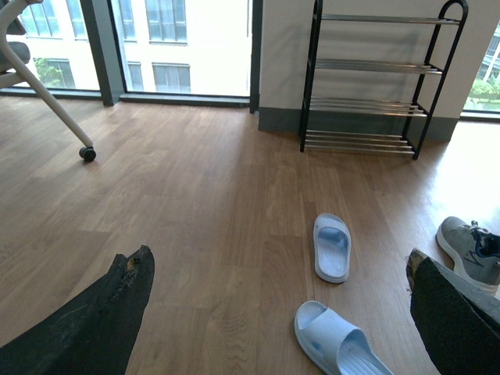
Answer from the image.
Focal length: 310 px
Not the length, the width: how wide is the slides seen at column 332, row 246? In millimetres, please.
Looks like 89 millimetres.
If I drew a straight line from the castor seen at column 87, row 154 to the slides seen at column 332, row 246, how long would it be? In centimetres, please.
It comes to 99.6 centimetres.
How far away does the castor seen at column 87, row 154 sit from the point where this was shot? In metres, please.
Roughly 1.227 metres.
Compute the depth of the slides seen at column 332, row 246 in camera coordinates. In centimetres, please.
Roughly 80.4 centimetres from the viewpoint.
